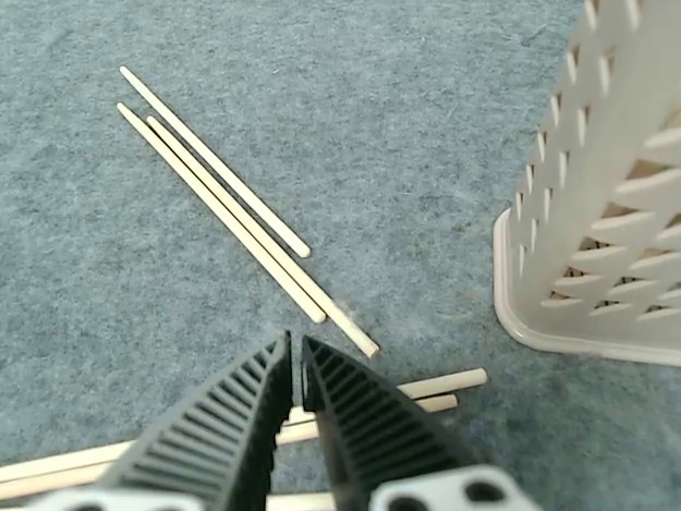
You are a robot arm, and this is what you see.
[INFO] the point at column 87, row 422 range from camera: 0.178 m
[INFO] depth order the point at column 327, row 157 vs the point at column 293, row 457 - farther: the point at column 327, row 157
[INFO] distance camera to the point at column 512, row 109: 0.258 m
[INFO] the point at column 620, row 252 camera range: 0.139 m
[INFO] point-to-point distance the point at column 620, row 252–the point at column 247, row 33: 0.261 m
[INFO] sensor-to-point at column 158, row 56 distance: 0.303 m
